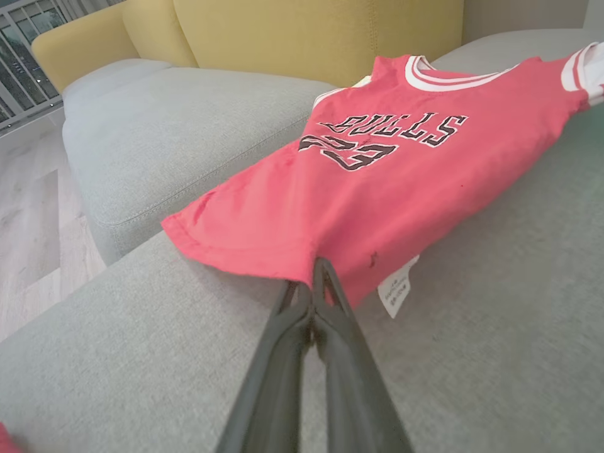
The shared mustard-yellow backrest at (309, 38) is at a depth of 71 centimeters.
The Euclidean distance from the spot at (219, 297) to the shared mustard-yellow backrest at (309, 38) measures 69 centimeters.
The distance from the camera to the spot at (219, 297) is 23 centimeters.
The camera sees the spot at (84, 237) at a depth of 119 centimeters.
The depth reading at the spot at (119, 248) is 48 centimeters.
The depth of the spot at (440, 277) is 19 centimeters.
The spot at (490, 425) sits 13 centimeters from the camera.
